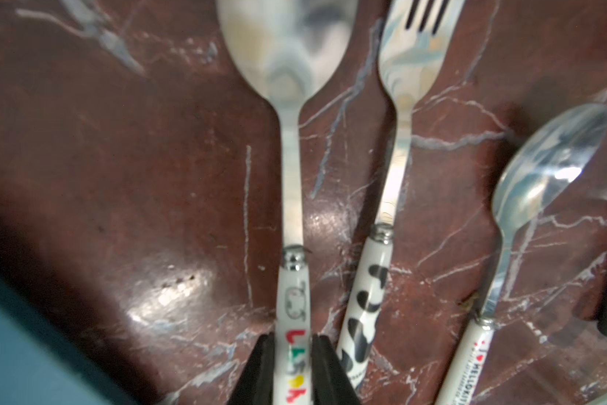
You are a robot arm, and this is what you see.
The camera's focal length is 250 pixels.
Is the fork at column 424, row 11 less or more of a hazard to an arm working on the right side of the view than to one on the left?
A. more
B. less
A.

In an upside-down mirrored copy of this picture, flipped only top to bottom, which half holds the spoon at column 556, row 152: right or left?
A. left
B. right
B.

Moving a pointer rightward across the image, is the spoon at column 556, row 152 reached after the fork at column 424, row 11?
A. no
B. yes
B.

